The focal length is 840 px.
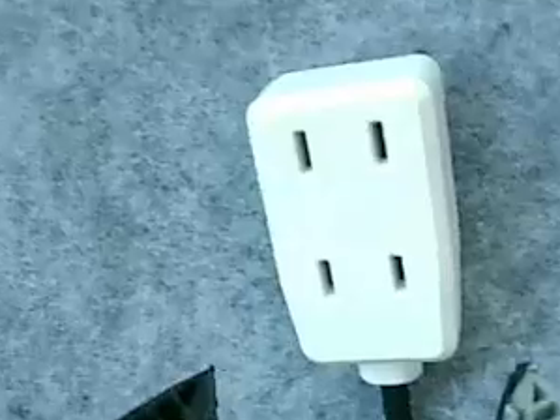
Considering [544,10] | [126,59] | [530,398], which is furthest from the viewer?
[126,59]

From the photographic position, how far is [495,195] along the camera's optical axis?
0.148 m

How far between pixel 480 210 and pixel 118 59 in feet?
0.235

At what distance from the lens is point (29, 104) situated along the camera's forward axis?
0.167 metres

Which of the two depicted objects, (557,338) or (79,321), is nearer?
(557,338)

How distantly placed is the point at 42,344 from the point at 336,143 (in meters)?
0.087

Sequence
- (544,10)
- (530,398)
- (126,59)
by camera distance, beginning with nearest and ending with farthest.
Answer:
(530,398)
(544,10)
(126,59)

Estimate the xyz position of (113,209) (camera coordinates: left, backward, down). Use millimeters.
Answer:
(33, -168, 0)

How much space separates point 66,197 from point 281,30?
0.182ft

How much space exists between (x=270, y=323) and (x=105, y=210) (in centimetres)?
4.0

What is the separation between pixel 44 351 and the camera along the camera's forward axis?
18.1 centimetres

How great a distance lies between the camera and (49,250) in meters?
0.174

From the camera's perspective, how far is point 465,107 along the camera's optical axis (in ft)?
0.479

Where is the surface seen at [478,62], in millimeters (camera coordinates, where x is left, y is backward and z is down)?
(-33, -144, -24)

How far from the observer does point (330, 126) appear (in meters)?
0.130

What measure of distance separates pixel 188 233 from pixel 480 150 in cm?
5.7

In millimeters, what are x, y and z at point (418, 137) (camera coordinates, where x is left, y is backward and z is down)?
(-21, -127, -11)

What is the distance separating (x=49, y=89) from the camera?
165 mm

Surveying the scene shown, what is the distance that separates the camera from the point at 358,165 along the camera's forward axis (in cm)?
13.1

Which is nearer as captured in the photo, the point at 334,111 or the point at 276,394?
the point at 334,111

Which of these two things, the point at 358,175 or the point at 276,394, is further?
the point at 276,394

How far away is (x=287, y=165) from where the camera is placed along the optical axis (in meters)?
0.134
